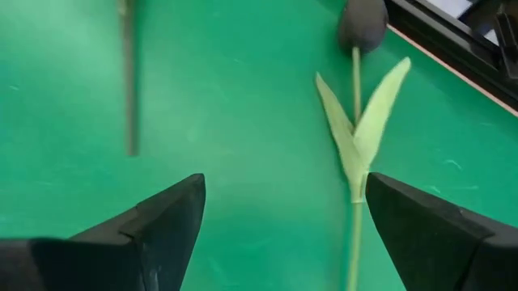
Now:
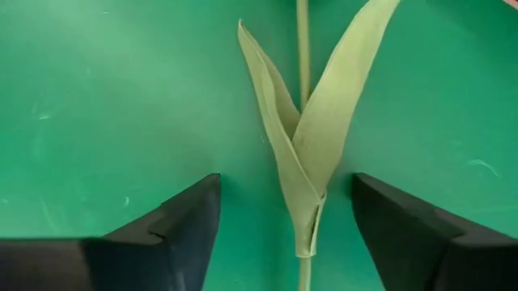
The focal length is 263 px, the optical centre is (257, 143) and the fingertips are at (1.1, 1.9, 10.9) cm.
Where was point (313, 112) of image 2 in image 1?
[363, 126]
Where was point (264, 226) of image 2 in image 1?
[330, 191]
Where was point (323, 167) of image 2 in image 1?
[369, 152]
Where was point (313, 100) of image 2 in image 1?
[363, 119]
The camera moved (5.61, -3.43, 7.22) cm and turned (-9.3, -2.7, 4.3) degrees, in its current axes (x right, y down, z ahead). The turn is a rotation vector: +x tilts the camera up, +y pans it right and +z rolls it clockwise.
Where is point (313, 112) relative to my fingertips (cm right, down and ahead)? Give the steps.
In image 1: (363, 126)
Lens distortion: small
With the camera's turn undone = (363, 126) rotated by (9.3, 2.7, -4.3) degrees = (378, 73)
Shift in x = 378 - 313 = 65 px
Pixels from centre = 378 - 257 = 121 px
Depth = (focal length * move right - pixels from centre * move ahead) / shift = (263 * 5.61 - 121 * 7.22) / 65 = (1475.43 - 873.62) / 65 = 601.81 / 65 = 9.3 cm
Right of the camera = (x - centre x) * depth / focal length = (313 - 257) * 9.3 / 263 = 2.0 cm
Down from the camera = (y - centre y) * depth / focal length = (112 - 143) * 9.3 / 263 = -1.1 cm
From the fingertips = (right, down, depth) - fingertips = (2.0, -1.1, 9.3) - (1.1, 1.9, 10.9) = (0.9, -3.0, -1.6) cm
Between the fingers? no
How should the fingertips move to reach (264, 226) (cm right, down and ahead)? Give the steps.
In image 1: (330, 191)
Lens distortion: small
With the camera's turn undone = (330, 191) rotated by (9.3, 2.7, -4.3) degrees = (344, 142)
Shift in y = 142 - 226 = -84 px
Pixels from centre = 142 - 143 = -1 px
Depth = (focal length * move down - pixels from centre * move ahead) / shift = (263 * (-3.43) - (-1) * 7.22) / (-84) = (-902.09 - (-7.22)) / (-84) = -894.87 / (-84) = 10.7 cm
Right of the camera = (x - centre x) * depth / focal length = (264 - 257) * 10.7 / 263 = 0.3 cm
Down from the camera = (y - centre y) * depth / focal length = (226 - 143) * 10.7 / 263 = 3.4 cm
From the fingertips = (right, down, depth) - fingertips = (0.3, 3.4, 10.7) - (1.1, 1.9, 10.9) = (-0.8, 1.5, -0.2) cm
Between the fingers? maybe
